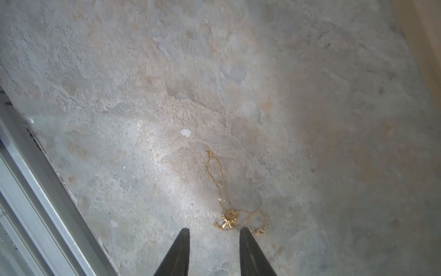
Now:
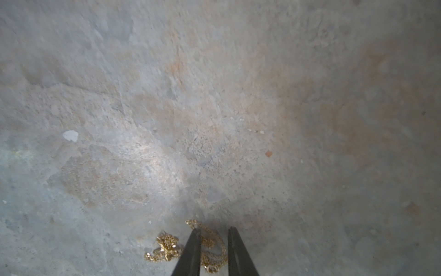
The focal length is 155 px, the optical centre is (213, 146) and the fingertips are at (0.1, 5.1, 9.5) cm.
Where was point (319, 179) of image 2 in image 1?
[341, 193]
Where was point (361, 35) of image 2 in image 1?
[380, 112]
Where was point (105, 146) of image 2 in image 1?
[207, 144]
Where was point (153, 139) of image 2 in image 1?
[240, 146]
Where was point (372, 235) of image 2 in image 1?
[368, 236]
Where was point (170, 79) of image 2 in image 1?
[261, 112]
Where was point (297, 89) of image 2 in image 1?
[337, 135]
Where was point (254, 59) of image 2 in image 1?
[315, 111]
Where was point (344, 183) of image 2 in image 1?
[356, 198]
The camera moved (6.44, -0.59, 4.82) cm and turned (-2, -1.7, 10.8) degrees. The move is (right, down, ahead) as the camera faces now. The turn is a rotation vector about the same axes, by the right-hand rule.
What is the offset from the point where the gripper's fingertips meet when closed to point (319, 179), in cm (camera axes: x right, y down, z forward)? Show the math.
In image 1: (341, 193)
Lens distortion: small
Without the rotation = (341, 193) rotated by (2, 1.7, -10.8) degrees = (354, 163)
Shift in x = 354 - 319 = 35 px
Pixels from centre = 354 - 213 = 141 px
Depth = (focal length × move right - pixels from centre × move ahead) / shift = (155 × 6.44 - 141 × 4.82) / 35 = (998.2 - 679.62) / 35 = 318.58 / 35 = 9.1 cm
Right of the camera = (x - centre x) × depth / focal length = (319 - 213) × 9.1 / 155 = 6.2 cm
Down from the camera = (y - centre y) × depth / focal length = (179 - 146) × 9.1 / 155 = 1.9 cm
Offset = (right, down, depth) - fingertips = (6.2, 1.9, 9.1) - (0.1, 5.1, 9.5) = (6.1, -3.2, -0.4) cm
Between the fingers? no
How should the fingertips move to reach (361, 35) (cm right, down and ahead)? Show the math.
In image 1: (380, 112)
Lens distortion: small, but non-square pixels can throw off triangulation
Depth ≈ 8.0 cm
Right of the camera ≈ 7.6 cm
Down from the camera ≈ -5.3 cm
Offset = (right, down, depth) - fingertips = (7.6, -5.3, 8.0) - (0.1, 5.1, 9.5) = (7.5, -10.4, -1.5) cm
Between the fingers? no
